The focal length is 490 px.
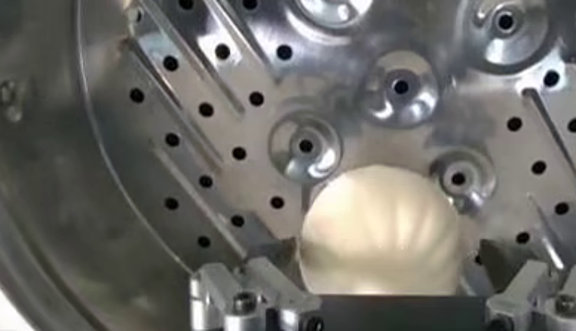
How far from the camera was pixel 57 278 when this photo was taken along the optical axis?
0.195 metres

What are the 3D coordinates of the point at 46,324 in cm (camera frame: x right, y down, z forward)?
(-8.4, 5.6, 19.2)

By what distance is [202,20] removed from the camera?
0.213 meters

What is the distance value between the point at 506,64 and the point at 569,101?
3.3 centimetres

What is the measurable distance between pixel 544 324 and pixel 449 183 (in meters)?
0.086

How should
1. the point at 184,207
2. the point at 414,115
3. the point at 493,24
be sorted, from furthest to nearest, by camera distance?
the point at 184,207 > the point at 414,115 > the point at 493,24

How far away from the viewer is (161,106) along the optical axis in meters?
0.232

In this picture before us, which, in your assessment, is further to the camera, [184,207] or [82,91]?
[184,207]

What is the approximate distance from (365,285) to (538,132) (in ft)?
0.344

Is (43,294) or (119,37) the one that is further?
(119,37)

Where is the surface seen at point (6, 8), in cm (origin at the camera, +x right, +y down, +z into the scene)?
(-9.6, -5.5, 18.1)

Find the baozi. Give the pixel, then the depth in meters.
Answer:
[379,230], 0.225 meters

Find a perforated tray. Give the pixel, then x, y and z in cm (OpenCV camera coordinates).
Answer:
(398, 89), at (4.9, -3.4, 21.1)

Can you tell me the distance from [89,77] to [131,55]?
0.019 m

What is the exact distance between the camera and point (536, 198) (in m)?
0.216

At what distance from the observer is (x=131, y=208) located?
0.246 metres

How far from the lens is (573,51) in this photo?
0.187m

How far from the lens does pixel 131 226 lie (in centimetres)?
24.2

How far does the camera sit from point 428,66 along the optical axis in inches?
7.95
